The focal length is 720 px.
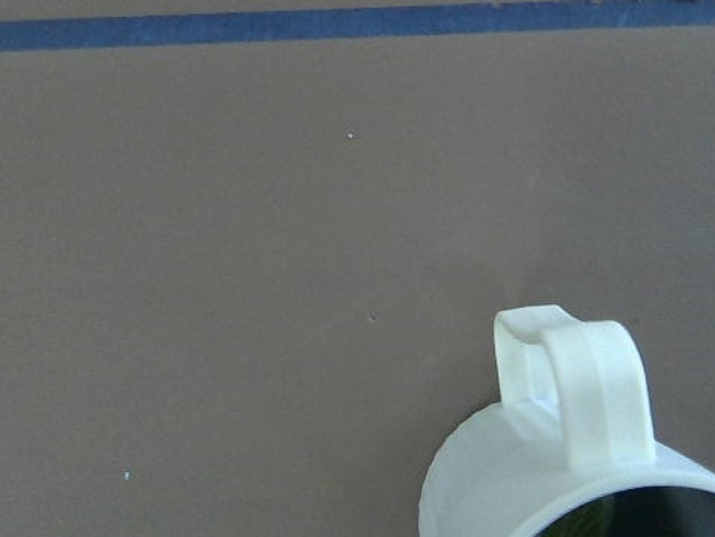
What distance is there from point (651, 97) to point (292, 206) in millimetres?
124

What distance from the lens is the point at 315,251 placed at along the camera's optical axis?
0.232 meters

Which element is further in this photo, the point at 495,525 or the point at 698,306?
the point at 698,306

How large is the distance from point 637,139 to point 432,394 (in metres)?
0.108

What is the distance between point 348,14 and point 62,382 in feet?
0.490

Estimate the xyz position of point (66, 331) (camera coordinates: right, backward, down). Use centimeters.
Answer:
(-9.2, -23.3, 2.0)

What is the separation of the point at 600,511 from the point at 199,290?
142 mm

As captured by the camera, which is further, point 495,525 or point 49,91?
point 49,91

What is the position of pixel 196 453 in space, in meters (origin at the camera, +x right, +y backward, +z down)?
(-0.051, -0.233, 0.059)

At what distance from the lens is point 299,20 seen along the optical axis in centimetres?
23.1

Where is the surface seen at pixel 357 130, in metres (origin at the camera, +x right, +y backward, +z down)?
(0.000, -0.232, -0.045)

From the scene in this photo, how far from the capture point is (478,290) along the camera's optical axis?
232 millimetres

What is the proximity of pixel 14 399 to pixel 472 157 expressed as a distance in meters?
0.165

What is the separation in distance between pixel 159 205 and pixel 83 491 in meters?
0.093

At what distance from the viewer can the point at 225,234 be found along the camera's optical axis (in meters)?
0.232

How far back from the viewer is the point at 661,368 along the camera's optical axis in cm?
23.2

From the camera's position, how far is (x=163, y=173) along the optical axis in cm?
23.2

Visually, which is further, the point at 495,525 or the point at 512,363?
the point at 512,363

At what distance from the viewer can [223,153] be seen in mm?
232

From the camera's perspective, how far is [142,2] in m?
0.232

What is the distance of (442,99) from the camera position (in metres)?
0.231
